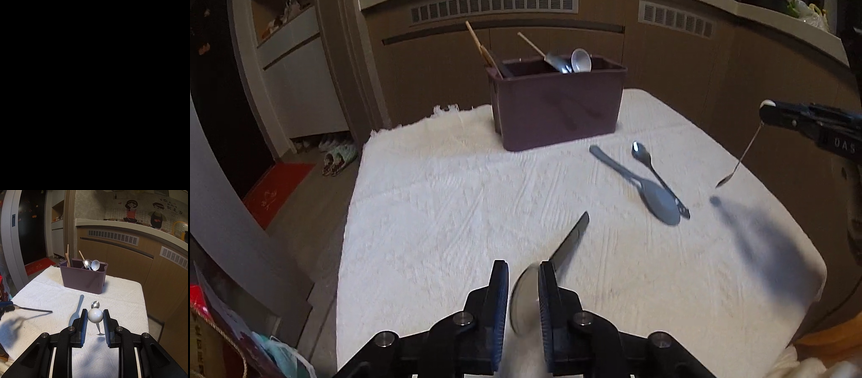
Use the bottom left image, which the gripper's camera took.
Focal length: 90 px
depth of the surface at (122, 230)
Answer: about 64.5 cm
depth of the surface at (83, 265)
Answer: about 38.6 cm
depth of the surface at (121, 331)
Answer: about 6.7 cm
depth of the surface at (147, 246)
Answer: about 55.5 cm
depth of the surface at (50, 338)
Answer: about 6.1 cm
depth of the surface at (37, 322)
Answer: about 23.5 cm
